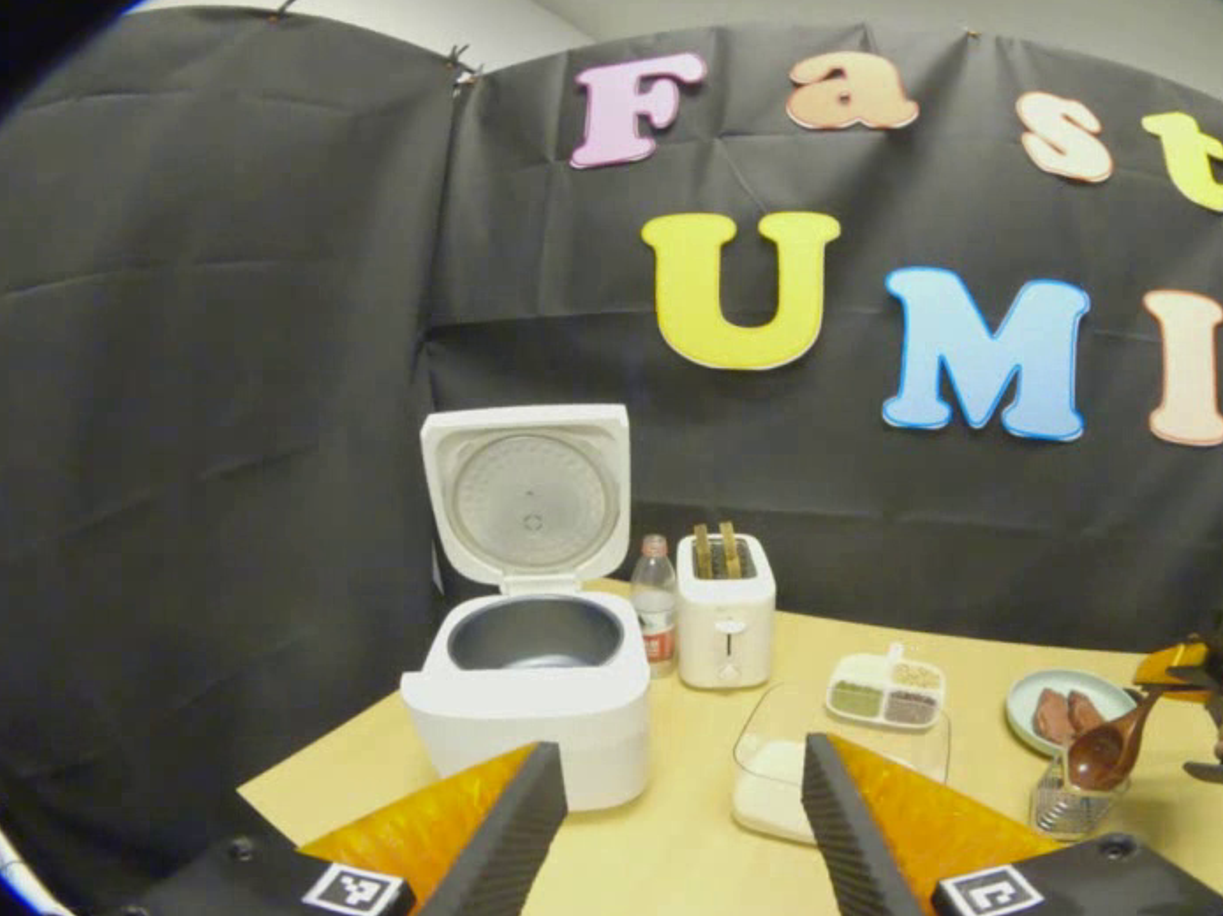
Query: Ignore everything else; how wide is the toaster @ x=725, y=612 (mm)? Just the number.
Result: 127
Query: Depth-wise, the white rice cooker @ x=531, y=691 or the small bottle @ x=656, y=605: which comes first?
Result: white rice cooker
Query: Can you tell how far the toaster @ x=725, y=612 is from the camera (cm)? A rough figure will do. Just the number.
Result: 72
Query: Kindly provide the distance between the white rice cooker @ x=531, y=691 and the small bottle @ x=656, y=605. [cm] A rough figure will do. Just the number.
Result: 31
